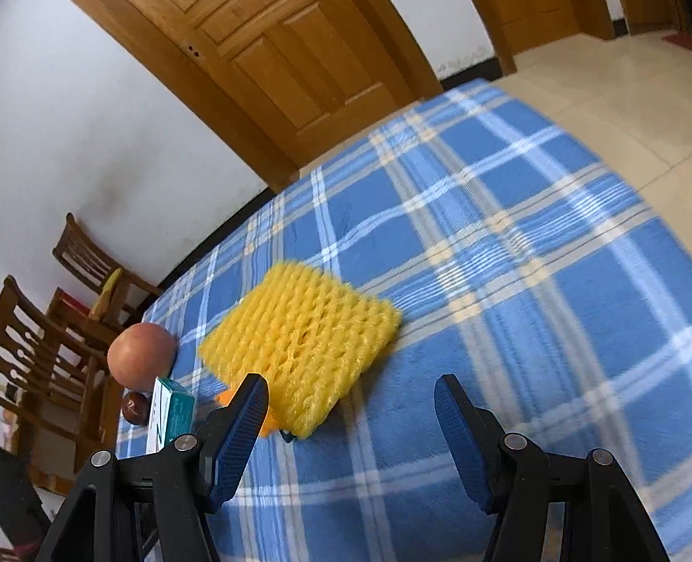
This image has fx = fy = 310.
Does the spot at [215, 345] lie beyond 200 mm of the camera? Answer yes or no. no
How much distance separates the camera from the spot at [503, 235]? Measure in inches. 5.7
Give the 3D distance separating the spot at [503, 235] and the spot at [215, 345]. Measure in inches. 6.2
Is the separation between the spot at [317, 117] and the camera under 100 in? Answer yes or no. yes
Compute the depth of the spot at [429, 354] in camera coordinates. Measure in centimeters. 13.8
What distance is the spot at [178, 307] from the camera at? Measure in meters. 0.332
